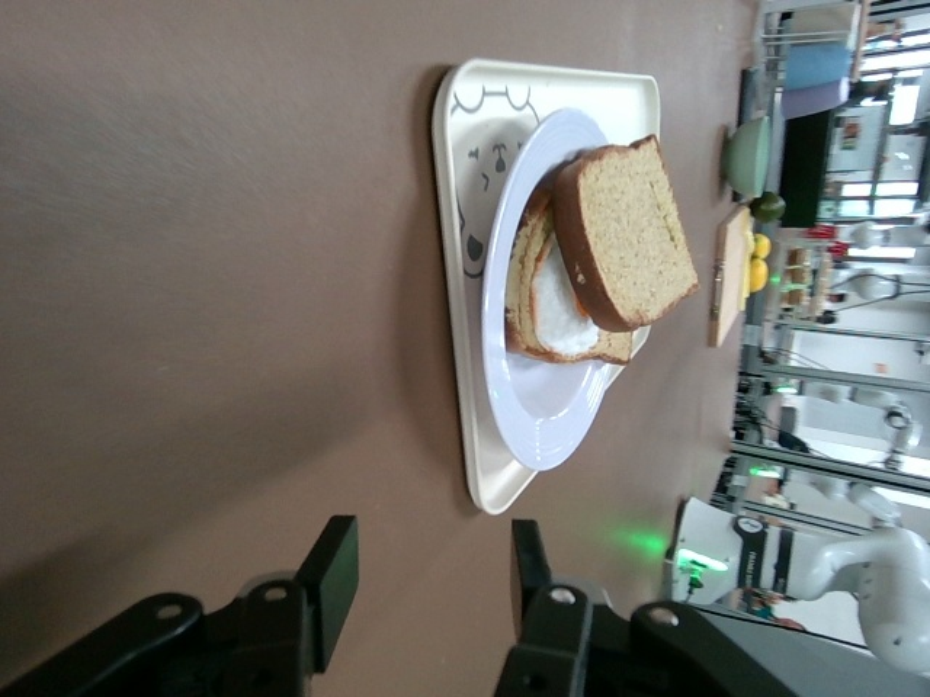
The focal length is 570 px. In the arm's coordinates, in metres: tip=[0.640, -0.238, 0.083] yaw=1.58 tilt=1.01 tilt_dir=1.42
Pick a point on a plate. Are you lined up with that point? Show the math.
Plate: pixel (544, 402)
Going straight down, the gripper lands at: (247, 497)
Offset right in the image ≈ 0.222 m
Offset up in the image ≈ -0.021 m, ignoring height (the point only appears above the landing spot because of the viewpoint)
Image right, in the arm's axes = (cos(yaw), sin(yaw)) = (cos(1.58), sin(1.58)) = (-0.009, 1.000)
Image up, in the arm's axes = (-sin(yaw), cos(yaw)) = (-1.000, -0.009)
Move = offset right × image right + offset up × image up = 0.222 × (-0.009, 1.000) + (-0.021) × (-1.000, -0.009) = (0.019, 0.222) m
Goal = tip + move = (0.640, -0.238) + (0.019, 0.222) = (0.659, -0.016) m
Distance to move = √(0.019² + 0.222²) = 0.223 m
Lined up (within 0.02 m)? 0.223 ≥ 0.02, so no
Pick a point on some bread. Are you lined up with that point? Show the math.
Bread: pixel (618, 224)
Going straight down, the gripper lands at: (247, 497)
Offset right in the image ≈ 0.221 m
Offset up in the image ≈ 0.097 m
Image right, in the arm's axes = (cos(yaw), sin(yaw)) = (cos(1.58), sin(1.58)) = (-0.009, 1.000)
Image up, in the arm's axes = (-sin(yaw), cos(yaw)) = (-1.000, -0.009)
Move = offset right × image right + offset up × image up = 0.221 × (-0.009, 1.000) + 0.097 × (-1.000, -0.009) = (-0.099, 0.220) m
Goal = tip + move = (0.640, -0.238) + (-0.099, 0.220) = (0.541, -0.018) m
Distance to move = √((-0.099)² + 0.220²) = 0.241 m
Lined up (within 0.02 m)? 0.241 ≥ 0.02, so no
